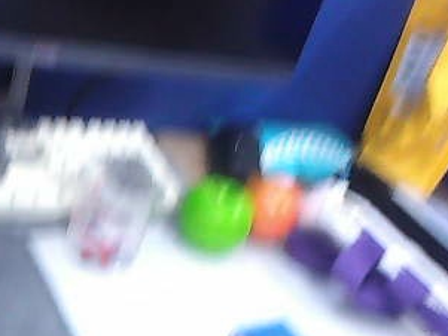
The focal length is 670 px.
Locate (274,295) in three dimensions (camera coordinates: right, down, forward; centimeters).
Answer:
(5.2, 13.2, 70.2)

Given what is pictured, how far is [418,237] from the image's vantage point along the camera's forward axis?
78.4 centimetres

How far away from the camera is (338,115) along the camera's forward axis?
3.480ft

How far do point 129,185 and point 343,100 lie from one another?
0.47 m

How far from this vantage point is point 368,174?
0.86m

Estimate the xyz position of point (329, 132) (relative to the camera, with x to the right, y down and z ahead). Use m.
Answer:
(0.157, -0.051, 1.051)

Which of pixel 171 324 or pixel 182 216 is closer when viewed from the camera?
pixel 171 324

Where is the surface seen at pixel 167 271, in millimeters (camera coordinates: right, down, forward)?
(-57, 105, 677)

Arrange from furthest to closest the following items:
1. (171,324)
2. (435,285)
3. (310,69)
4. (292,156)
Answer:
(310,69), (292,156), (435,285), (171,324)

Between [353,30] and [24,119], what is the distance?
479 millimetres

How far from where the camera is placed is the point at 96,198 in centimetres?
61.0

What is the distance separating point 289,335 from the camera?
0.55 meters

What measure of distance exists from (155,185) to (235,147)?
183 mm

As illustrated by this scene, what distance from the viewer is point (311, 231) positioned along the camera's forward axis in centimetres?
76.7

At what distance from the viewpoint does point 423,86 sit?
3.168ft

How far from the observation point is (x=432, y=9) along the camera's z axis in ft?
3.21

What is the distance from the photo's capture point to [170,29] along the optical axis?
0.68 m

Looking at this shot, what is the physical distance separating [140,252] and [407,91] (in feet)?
1.61

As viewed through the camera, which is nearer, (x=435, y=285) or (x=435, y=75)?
(x=435, y=285)

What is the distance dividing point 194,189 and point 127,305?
0.545 ft

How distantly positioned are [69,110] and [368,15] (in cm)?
44.2

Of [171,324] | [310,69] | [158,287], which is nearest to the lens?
[171,324]

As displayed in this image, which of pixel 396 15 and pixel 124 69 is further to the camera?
pixel 396 15
